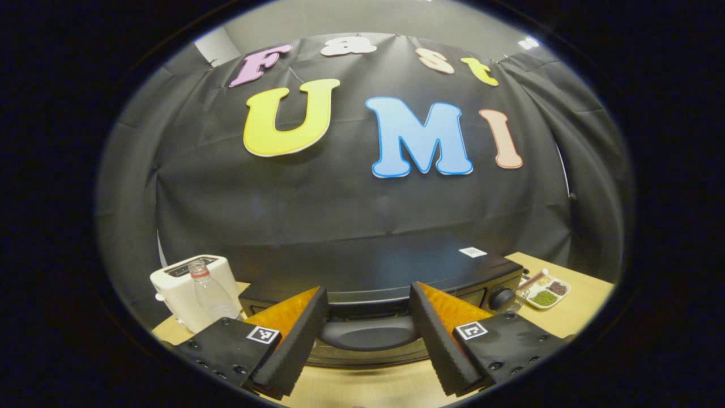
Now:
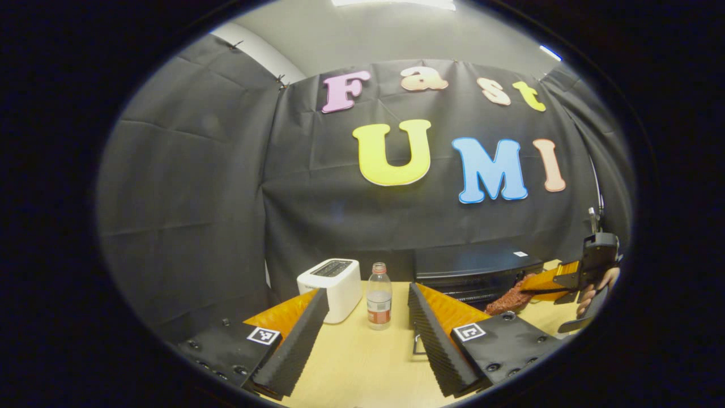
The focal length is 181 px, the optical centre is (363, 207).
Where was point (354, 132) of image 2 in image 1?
[249, 100]
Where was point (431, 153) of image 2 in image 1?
[333, 113]
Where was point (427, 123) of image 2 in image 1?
[335, 82]
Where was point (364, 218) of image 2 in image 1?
[244, 203]
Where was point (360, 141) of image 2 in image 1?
[251, 109]
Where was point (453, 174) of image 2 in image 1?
[367, 141]
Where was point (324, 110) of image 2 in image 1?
[231, 84]
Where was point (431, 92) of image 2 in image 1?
[353, 56]
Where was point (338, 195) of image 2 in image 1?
[217, 175]
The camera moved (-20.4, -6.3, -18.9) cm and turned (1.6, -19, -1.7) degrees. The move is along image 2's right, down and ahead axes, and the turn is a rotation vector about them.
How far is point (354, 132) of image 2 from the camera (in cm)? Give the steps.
Match in image 1: (249, 100)
Lens distortion: too large to triangulate
Estimated depth ≈ 80.1 cm
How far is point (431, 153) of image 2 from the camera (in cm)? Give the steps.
Match in image 1: (333, 113)
Lens distortion: too large to triangulate
Estimated depth ≈ 71.7 cm
